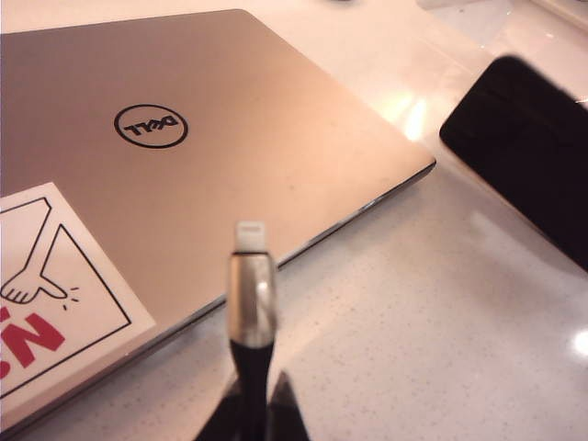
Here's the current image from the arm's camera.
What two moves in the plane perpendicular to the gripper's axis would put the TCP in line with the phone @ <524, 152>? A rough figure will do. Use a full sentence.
The in-plane displacement from the gripper axis to the phone @ <524, 152> amounts to 7 inches right and 1 inch down.
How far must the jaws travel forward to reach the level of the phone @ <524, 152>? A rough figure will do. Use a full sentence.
Ignoring sideways offset, the phone @ <524, 152> is ahead of the fingertips along the approach axis by 9 inches.
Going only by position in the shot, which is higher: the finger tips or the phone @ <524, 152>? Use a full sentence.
The phone @ <524, 152> is higher in the shot.
